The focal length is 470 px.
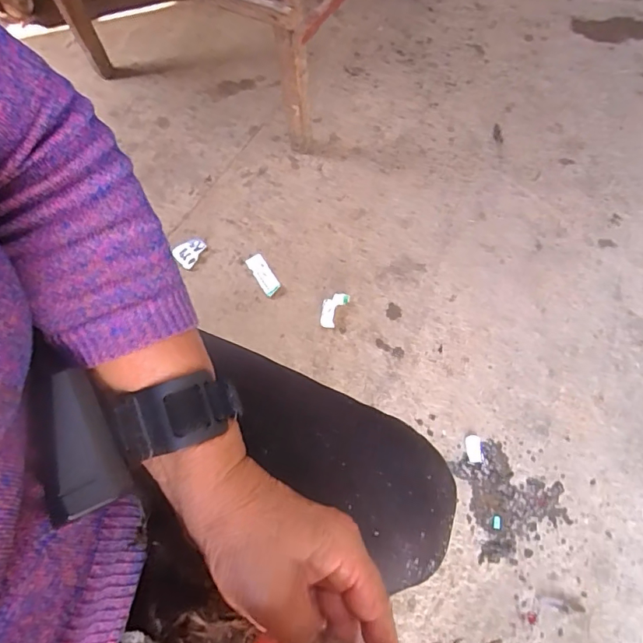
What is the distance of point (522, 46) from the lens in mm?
1034

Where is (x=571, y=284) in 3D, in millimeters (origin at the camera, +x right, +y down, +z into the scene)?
(428, -63, 797)

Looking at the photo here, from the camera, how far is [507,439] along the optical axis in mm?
710

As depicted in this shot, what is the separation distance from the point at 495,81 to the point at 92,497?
3.574 feet

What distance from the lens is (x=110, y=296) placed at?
0.240 m

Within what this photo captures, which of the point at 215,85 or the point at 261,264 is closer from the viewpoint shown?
the point at 261,264

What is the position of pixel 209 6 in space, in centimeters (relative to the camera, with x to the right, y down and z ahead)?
(-27.1, -76.6, 113.8)

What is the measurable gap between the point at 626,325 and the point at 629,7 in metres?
0.784

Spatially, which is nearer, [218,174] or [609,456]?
[609,456]

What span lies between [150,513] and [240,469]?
62 mm

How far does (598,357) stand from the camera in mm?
743

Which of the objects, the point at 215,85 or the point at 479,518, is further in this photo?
the point at 215,85

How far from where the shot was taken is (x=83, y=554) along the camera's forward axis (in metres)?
0.247

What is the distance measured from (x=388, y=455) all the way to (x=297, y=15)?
0.641 m

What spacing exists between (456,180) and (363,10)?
535 millimetres

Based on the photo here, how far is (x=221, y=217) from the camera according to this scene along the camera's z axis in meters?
0.901

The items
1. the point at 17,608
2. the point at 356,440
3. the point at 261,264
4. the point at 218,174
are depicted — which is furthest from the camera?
the point at 218,174

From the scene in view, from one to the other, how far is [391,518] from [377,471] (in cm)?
2.9

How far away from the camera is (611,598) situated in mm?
618

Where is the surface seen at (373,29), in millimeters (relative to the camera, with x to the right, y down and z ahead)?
(120, -676, 1074)

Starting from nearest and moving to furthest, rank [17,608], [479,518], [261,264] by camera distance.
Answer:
[17,608]
[479,518]
[261,264]

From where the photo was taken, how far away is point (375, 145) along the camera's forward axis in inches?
37.57

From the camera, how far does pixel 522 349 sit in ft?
2.499
